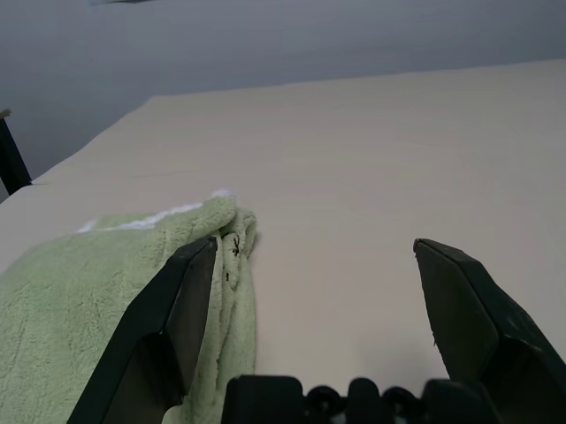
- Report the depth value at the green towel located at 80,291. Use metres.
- 0.163 metres
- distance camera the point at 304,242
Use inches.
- 10.8 inches
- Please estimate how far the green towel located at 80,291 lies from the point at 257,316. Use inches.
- 3.8 inches
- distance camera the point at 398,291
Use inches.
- 8.6 inches
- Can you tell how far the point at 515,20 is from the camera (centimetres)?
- 76.6 centimetres
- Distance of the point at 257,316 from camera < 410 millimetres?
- Yes
